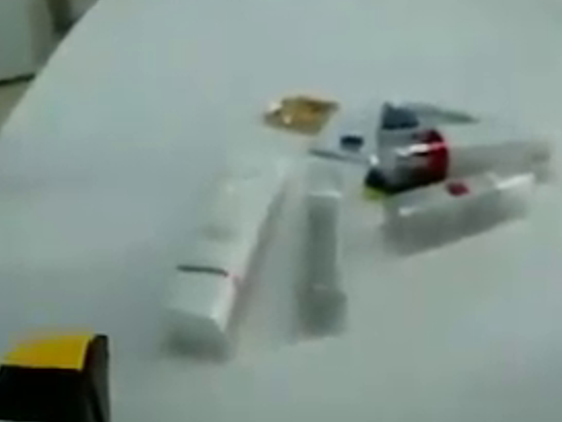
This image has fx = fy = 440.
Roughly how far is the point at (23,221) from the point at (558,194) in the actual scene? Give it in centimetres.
48.1
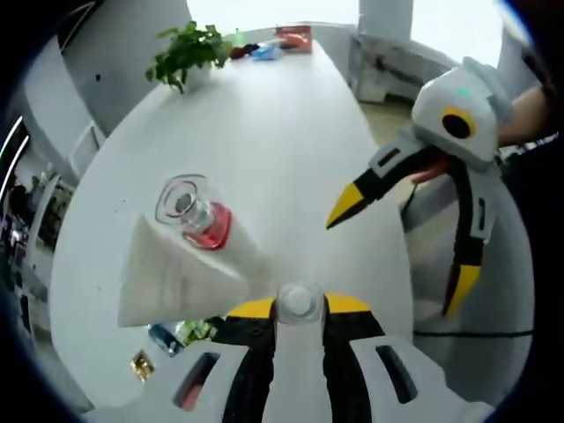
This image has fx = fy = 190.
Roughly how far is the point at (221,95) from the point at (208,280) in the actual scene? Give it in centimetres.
63.5
